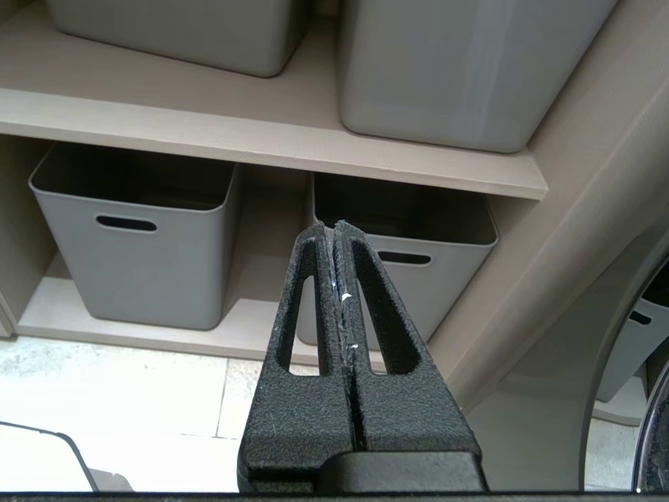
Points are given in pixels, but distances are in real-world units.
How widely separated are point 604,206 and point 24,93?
2.132 feet

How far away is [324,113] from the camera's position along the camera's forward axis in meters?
0.571

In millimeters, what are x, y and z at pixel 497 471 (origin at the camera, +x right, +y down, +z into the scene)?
(199, 272, 569)

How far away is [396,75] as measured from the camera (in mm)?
485

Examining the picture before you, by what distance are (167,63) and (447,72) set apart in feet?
1.188

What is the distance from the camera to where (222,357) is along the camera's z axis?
2.597ft

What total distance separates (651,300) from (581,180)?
14.9 centimetres

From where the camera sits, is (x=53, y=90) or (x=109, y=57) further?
(x=109, y=57)

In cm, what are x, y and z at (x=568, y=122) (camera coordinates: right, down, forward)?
(25.6, -14.2, 51.8)

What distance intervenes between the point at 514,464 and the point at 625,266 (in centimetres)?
26.0

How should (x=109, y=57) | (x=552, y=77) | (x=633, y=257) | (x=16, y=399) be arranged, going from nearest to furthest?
(x=633, y=257) < (x=552, y=77) < (x=109, y=57) < (x=16, y=399)

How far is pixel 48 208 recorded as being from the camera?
54.7 centimetres

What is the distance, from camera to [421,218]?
2.806ft

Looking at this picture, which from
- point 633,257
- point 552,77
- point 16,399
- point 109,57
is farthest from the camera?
point 16,399

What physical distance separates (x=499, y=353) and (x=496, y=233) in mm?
189

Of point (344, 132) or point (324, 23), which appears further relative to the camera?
point (324, 23)

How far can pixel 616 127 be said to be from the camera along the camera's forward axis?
1.479ft

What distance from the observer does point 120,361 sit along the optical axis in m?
0.744

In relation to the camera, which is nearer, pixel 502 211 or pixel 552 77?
pixel 552 77

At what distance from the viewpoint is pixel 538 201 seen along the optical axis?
0.560 m

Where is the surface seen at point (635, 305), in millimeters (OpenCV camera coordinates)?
(255, 47, 404)

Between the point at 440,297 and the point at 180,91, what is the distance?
1.555ft

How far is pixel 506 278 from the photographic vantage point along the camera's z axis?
61.8 cm
